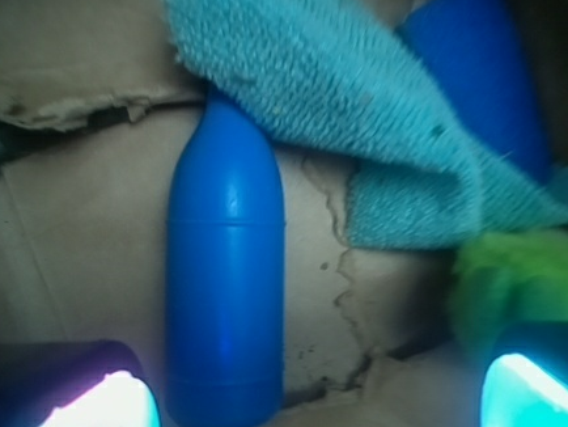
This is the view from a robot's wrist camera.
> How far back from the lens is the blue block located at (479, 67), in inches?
Around 4.6 in.
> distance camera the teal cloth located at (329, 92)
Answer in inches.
Around 4.2 in.
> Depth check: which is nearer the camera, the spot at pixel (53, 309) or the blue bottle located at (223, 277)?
The blue bottle located at (223, 277).
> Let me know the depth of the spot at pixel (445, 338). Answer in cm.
Around 14.3 cm.
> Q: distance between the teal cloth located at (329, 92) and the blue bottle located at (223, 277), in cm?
Around 5.4 cm.
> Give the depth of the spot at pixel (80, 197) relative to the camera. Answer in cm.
Around 13.6 cm.
